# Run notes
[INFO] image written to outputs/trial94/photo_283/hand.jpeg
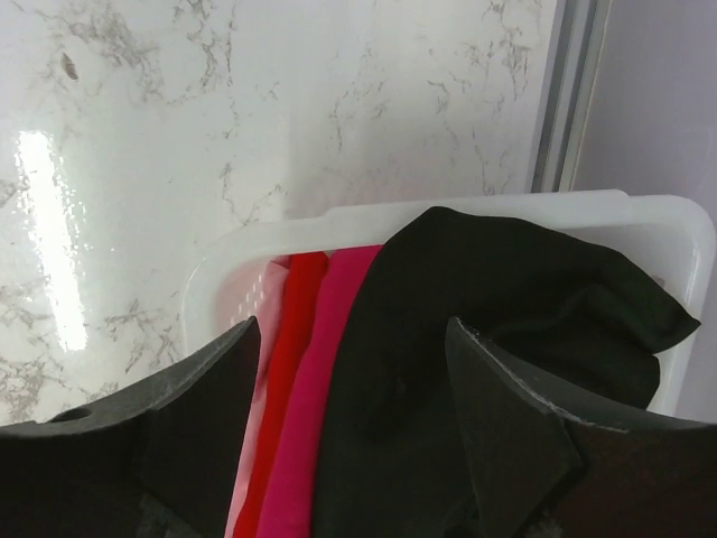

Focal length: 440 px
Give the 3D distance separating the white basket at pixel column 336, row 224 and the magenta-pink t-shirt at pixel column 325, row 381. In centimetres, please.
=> 7.0 centimeters.
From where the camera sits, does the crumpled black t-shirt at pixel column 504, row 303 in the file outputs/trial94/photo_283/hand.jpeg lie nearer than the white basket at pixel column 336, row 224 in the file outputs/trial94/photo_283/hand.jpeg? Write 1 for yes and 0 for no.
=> 0
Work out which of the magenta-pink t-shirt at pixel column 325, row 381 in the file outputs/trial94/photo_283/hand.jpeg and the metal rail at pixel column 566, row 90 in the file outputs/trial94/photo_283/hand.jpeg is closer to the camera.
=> The magenta-pink t-shirt.
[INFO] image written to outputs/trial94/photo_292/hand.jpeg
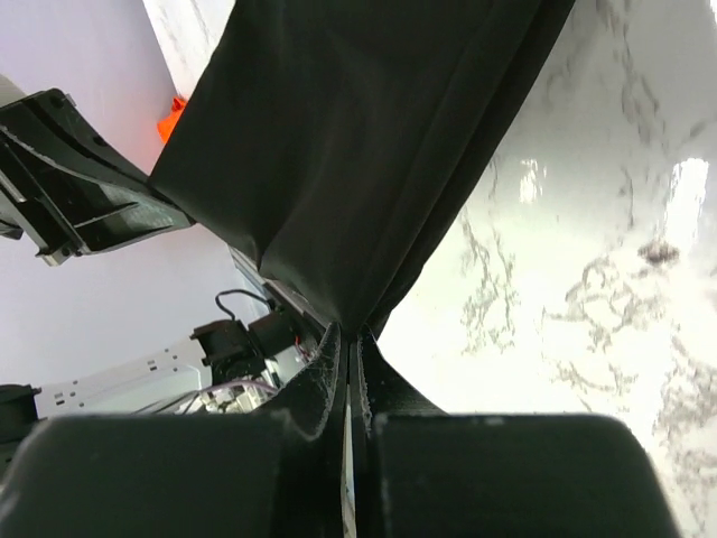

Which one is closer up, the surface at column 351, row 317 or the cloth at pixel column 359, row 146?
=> The surface at column 351, row 317.
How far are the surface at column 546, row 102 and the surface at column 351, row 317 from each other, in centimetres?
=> 11.4 centimeters.
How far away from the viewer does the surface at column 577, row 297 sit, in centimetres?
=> 19.9 centimeters.
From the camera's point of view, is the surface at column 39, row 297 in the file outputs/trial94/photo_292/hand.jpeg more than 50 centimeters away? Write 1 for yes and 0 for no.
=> 1
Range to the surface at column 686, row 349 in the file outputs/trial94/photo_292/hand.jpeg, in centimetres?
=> 16.5 centimeters.
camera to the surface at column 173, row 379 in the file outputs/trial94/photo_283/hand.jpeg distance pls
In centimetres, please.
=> 9.4 centimeters.
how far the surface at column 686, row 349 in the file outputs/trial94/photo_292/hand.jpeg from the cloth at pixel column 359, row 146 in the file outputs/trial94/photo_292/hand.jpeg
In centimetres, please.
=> 15.3 centimeters.
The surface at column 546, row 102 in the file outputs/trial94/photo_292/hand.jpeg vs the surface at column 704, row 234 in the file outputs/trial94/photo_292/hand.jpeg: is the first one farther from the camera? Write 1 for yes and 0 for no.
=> 1
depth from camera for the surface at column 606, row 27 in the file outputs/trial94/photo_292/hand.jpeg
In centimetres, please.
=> 14.1 centimeters.
